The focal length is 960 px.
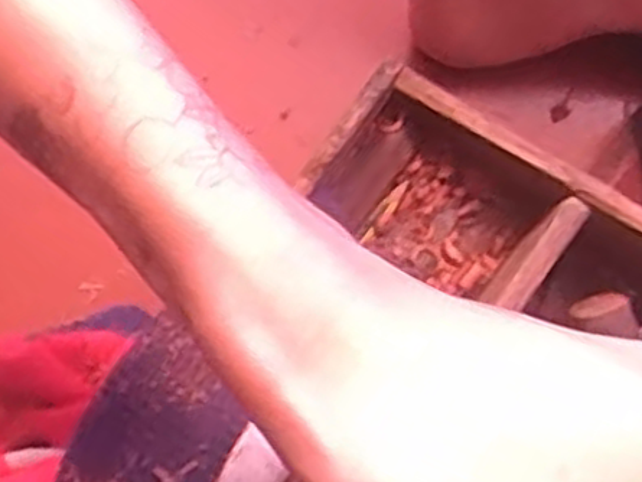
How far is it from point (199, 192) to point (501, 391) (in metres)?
0.07

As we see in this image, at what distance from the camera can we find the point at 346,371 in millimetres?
184

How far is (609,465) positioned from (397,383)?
0.131 feet

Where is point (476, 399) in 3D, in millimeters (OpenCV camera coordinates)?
(29, 29, 185)

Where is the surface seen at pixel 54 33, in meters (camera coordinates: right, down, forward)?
(-0.053, -0.041, 0.187)

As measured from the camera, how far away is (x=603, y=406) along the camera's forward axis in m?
0.18

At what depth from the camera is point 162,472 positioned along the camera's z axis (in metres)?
0.31

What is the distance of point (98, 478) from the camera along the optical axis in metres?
0.30

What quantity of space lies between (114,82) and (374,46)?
13.45 inches

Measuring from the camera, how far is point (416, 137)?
43.8cm

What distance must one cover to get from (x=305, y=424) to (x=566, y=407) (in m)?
0.05

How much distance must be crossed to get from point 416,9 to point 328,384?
1.051ft

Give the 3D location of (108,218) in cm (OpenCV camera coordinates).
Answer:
(-4.4, -0.5, 19.9)

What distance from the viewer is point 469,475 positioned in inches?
6.99

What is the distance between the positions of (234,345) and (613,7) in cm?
31.1

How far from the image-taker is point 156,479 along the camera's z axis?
0.30 meters

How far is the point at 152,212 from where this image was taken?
0.19 meters

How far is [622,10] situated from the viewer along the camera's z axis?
0.43m
